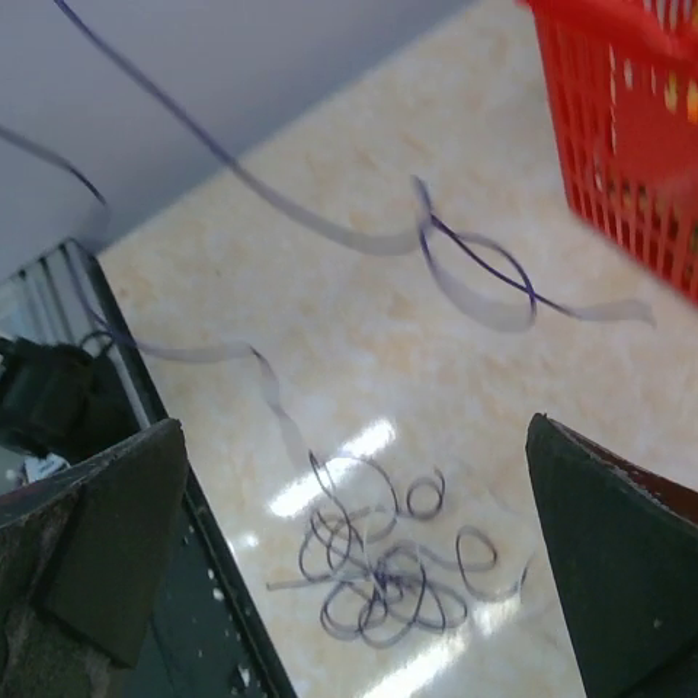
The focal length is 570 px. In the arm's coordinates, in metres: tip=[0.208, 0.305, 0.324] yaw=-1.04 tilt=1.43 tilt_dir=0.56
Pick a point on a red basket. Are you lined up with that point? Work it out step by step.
Red basket: at (697, 163)
Going straight down, the gripper lands at: (469, 603)
Gap right in the image ≈ 0.173 m
Gap up in the image ≈ 0.214 m
Image right, in the arm's axes = (cos(yaw), sin(yaw)) = (cos(-1.04), sin(-1.04)) = (0.506, -0.862)
Image up, in the arm's axes = (-sin(yaw), cos(yaw)) = (0.862, 0.506)
Move = gap right × image right + gap up × image up = 0.173 × (0.506, -0.862) + 0.214 × (0.862, 0.506) = (0.272, -0.041) m
Goal = tip + move = (0.208, 0.305) + (0.272, -0.041) = (0.480, 0.264) m
Length of the move = √(0.272² + (-0.041)²) = 0.275 m
Lined up (within 0.02 m)? 0.275 ≥ 0.02, so no
